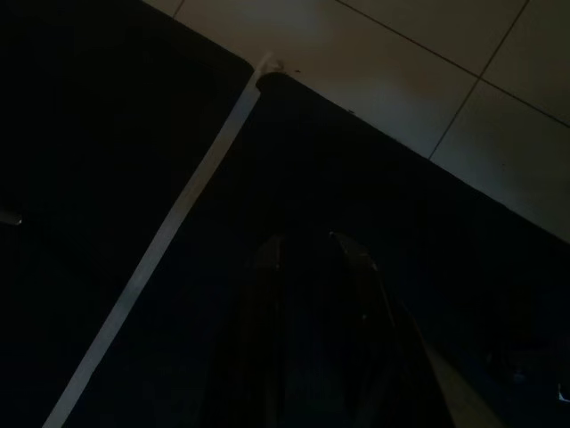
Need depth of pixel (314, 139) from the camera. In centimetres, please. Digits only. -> 67.6
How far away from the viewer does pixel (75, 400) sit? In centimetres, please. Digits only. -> 68.4
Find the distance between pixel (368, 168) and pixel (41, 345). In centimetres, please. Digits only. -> 72.3
